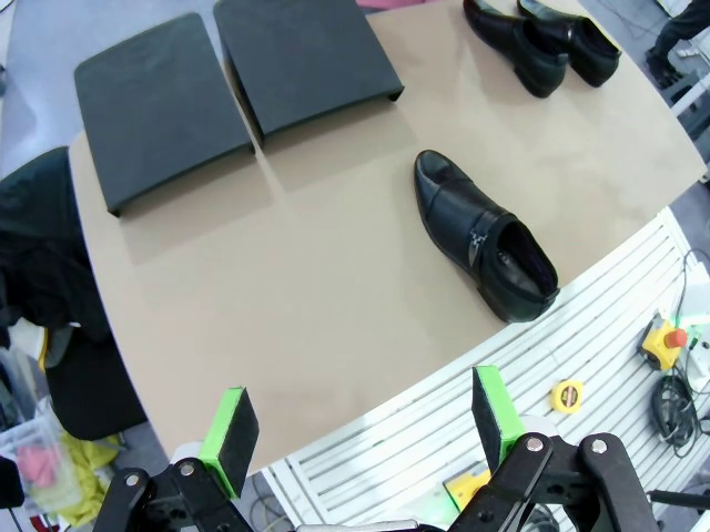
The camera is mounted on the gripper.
Would you say the spot at pixel column 432, row 116 or the black two-section stand at column 297, row 64 is farther from the camera?
=> spot at pixel column 432, row 116
From the camera, how far is the spot at pixel column 315, row 336? Use mm.
=> 501
Kindly provide the distance between the spot at pixel column 285, row 449 and the spot at pixel column 235, row 71. Use mm.
=> 508
Is the spot at pixel column 642, row 63 more distant from the camera than 4000 millimetres?
=> No
Compute the norm of the vector from the spot at pixel column 109, row 191 to the black two-section stand at column 297, row 64. Use mm.
=> 309
